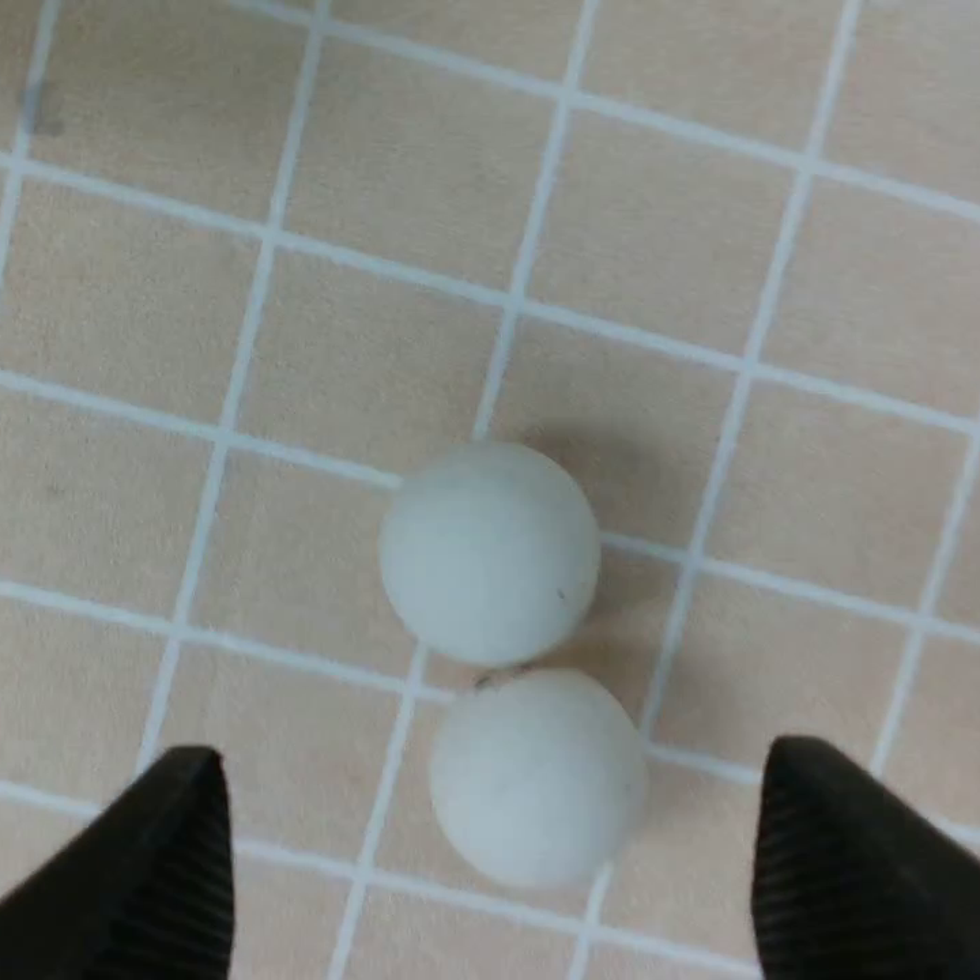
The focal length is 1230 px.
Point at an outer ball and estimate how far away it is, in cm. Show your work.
Position in the image: (536, 776)
Edges: (527, 672), (549, 890)
Size in the image = √((549 - 527)² + (890 - 672)²) = 219 px
Physical size ≈ 3.7 cm
Depth = focal length · physical size / size in the image = 1230 · 3.7 / 219 = 20.8 cm
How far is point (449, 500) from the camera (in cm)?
20.7
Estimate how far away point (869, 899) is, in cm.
9.0
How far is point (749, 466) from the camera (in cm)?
24.0
